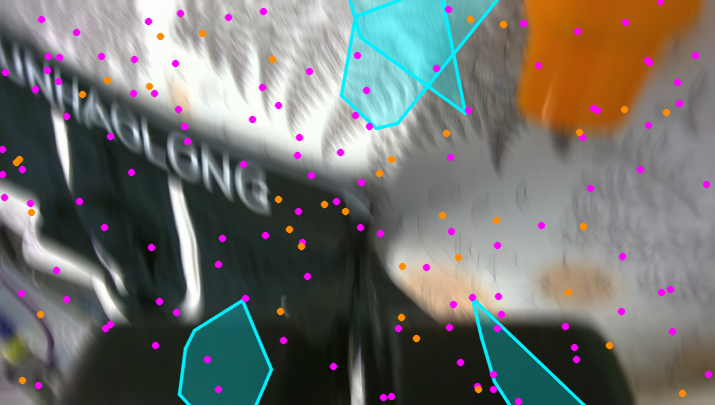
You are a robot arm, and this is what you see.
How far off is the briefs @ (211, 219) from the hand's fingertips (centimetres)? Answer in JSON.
{"estimate_cm": 9.0}
